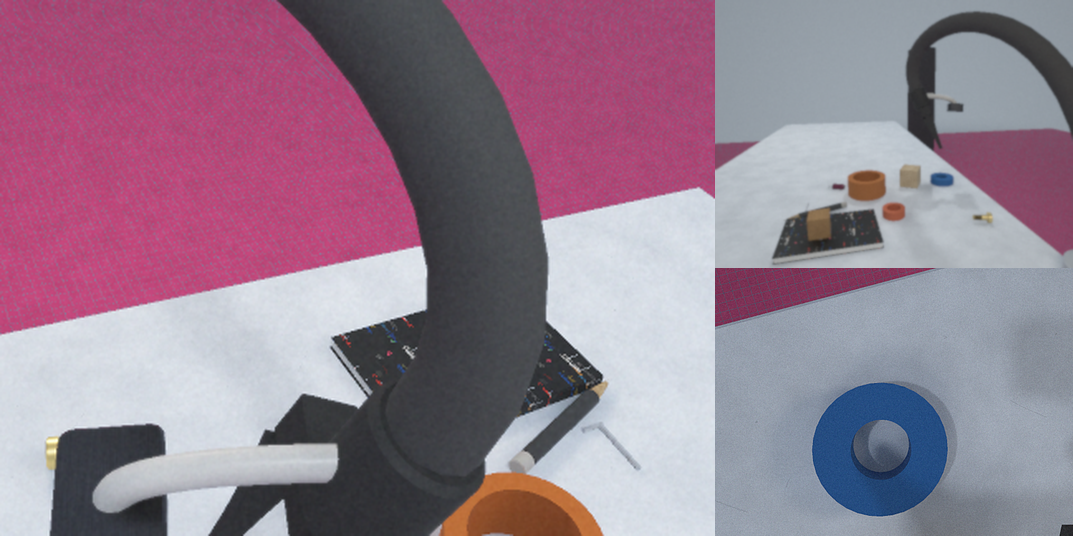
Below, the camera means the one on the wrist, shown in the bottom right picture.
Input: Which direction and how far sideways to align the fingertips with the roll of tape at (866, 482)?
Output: 1.8 centimeters to the left
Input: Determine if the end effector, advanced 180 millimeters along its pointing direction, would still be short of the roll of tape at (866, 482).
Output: No
